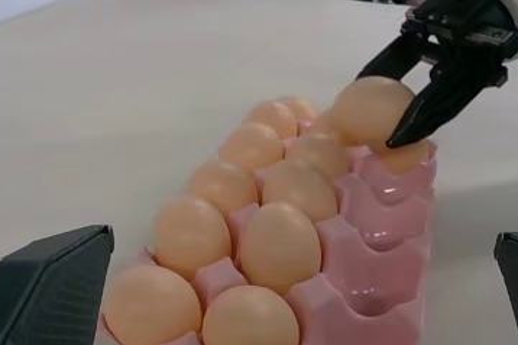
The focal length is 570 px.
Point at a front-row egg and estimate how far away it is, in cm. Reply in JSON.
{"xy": [151, 306], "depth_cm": 23.3}
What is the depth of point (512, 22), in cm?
31.1
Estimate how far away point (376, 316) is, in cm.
23.8
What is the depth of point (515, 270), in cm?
9.7
